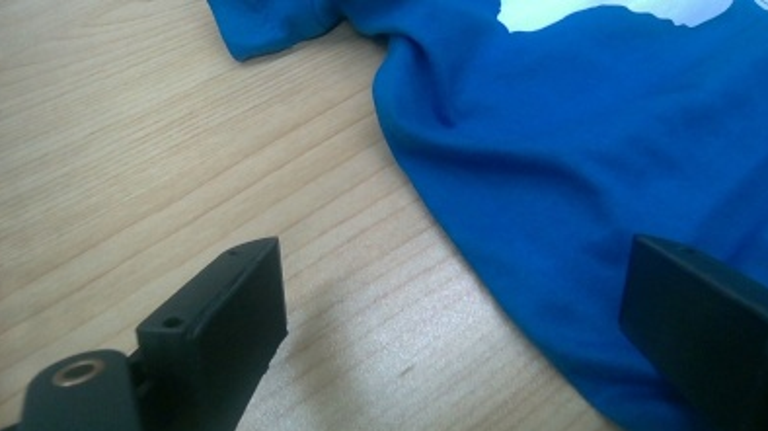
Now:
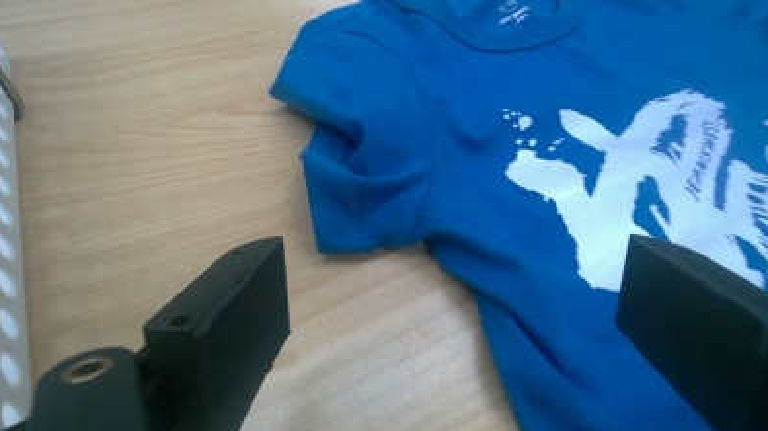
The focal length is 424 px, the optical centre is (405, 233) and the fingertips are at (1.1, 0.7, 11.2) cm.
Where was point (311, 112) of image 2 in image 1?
out of view
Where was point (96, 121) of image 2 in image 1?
[15, 37]
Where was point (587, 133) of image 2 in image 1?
out of view
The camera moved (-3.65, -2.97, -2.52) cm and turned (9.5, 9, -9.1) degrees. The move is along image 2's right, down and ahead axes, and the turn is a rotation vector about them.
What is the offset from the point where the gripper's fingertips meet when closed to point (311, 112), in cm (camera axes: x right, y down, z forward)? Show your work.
Same point in image 1: out of view, so can't triangulate
Depth by eye ≈ 17.7 cm
Right of the camera = (x − centre x) × depth / focal length = (311 − 405) × 17.7 / 424 = -3.9 cm
Down from the camera = (y − centre y) × depth / focal length = (112 − 233) × 17.7 / 424 = -5.1 cm
From the fingertips = (right, down, depth) − fingertips = (-3.9, -5.1, 17.7) − (1.1, 0.7, 11.2) = (-5.0, -5.8, 6.5) cm
Is that point where the fingertips would close? no
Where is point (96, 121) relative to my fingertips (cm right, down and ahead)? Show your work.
Same point in image 1: (15, 37)
Lens distortion: small
Corrected for the turn = (15, 37) rotated by (-9.5, -9, 9.1) degrees = (-53, 24)
Shift in x = -53 − 96 = -149 px
Pixels from centre = -53 − 405 = -458 px
Depth = (focal length × move right − pixels from centre × move ahead) / shift = (424 × (-3.65) − (-458) × (-2.52)) / (-149) = (-1547.6 − 1154.16) / (-149) = -2701.76 / (-149) = 18.1 cm
Right of the camera ≈ -13.4 cm
Down from the camera ≈ -4.8 cm
From the fingertips = (right, down, depth) − fingertips = (-13.4, -4.8, 18.1) − (1.1, 0.7, 11.2) = (-14.5, -5.5, 6.9) cm
Is that point where the fingertips would close? no
